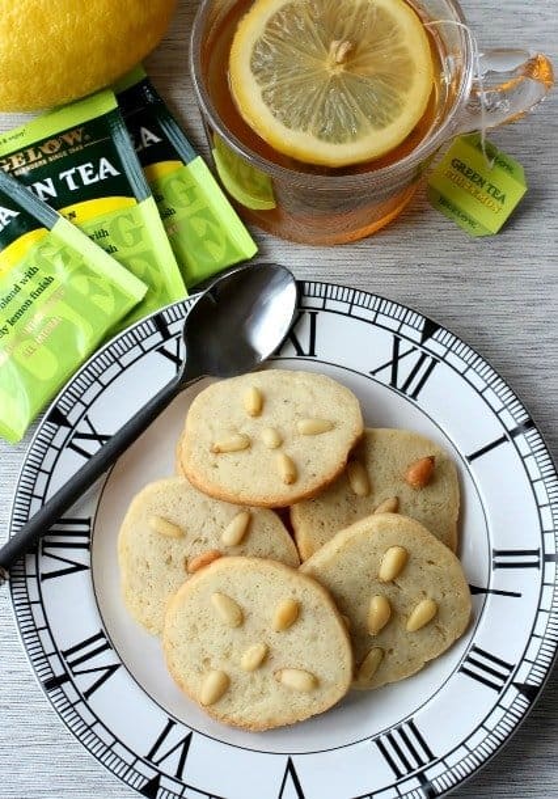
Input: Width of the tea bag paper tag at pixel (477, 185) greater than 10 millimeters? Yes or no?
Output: Yes
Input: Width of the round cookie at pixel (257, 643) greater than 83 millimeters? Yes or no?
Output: No
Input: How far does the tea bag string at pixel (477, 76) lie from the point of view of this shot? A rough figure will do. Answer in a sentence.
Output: The distance from the camera to the tea bag string at pixel (477, 76) is 482 millimeters.
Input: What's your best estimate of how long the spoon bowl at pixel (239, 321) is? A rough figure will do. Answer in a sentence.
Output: The longest measurement of the spoon bowl at pixel (239, 321) is around 49 millimeters.
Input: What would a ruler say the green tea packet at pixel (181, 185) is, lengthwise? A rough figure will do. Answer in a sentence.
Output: The length of the green tea packet at pixel (181, 185) is about 70 millimeters.
